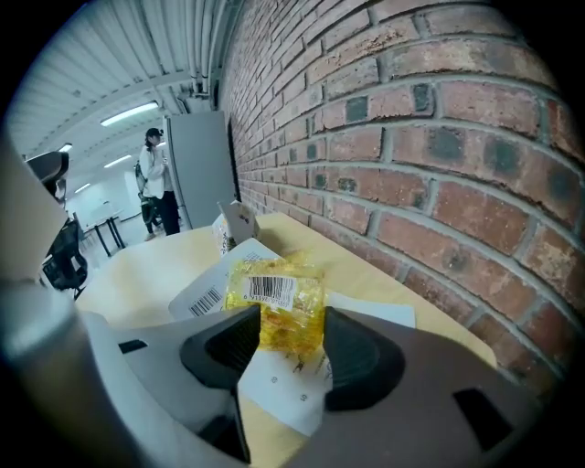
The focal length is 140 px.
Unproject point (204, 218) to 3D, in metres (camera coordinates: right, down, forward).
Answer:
(-0.883, -0.213, 1.233)

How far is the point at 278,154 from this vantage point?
16.48 inches

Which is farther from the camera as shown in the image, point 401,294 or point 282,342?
point 401,294

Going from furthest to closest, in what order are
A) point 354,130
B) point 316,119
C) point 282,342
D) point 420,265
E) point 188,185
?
point 188,185, point 316,119, point 354,130, point 420,265, point 282,342

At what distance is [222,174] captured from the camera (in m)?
1.170

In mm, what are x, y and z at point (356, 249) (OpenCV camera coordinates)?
(120, 20, 251)

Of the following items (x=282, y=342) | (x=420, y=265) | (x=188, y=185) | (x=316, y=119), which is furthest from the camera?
(x=188, y=185)

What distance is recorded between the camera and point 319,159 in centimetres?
27.0

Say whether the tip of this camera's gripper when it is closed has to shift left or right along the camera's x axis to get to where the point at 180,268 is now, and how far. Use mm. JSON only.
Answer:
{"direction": "left", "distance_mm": 210}

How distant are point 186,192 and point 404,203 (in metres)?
1.497

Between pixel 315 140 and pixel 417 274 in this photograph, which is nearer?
pixel 417 274

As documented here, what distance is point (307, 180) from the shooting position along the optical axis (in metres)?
0.328

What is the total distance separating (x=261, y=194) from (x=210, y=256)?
1.682ft

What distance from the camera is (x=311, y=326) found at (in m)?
0.097

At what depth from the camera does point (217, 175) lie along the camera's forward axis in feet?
3.772

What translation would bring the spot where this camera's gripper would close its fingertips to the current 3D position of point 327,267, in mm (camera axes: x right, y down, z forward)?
(62, -8, 110)

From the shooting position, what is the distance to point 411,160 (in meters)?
0.126

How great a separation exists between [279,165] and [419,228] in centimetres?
43.3

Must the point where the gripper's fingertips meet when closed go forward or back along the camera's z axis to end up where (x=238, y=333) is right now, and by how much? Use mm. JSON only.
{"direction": "back", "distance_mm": 38}

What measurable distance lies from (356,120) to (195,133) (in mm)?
1407

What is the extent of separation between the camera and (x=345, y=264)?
0.721 feet

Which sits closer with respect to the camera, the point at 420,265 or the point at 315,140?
the point at 420,265

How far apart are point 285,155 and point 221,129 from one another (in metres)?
1.158

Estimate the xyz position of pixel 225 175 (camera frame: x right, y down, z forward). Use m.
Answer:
(-0.654, -0.621, 1.188)

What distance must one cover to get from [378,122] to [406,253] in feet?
0.624

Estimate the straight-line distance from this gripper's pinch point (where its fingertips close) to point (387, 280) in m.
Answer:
0.166

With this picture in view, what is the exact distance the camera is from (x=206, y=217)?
1239 millimetres
